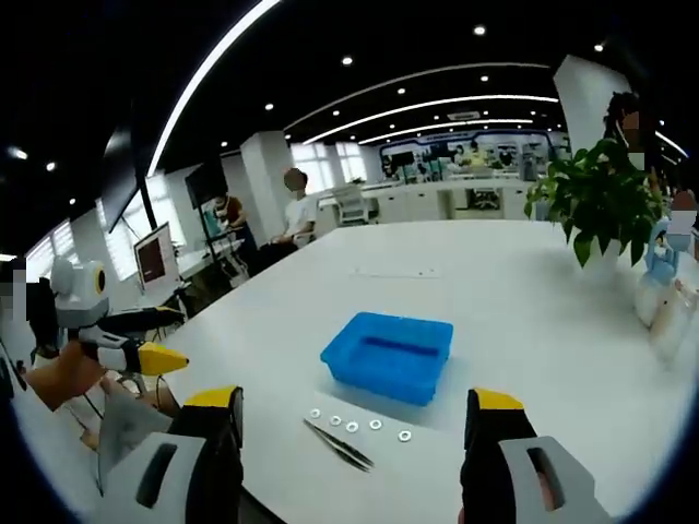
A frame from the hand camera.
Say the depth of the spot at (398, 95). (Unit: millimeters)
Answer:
3067
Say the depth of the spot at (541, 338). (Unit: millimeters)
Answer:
281
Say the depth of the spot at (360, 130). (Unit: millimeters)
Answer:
4676
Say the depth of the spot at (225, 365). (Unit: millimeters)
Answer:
414
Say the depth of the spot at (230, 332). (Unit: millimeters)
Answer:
536
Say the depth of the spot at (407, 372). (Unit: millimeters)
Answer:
315
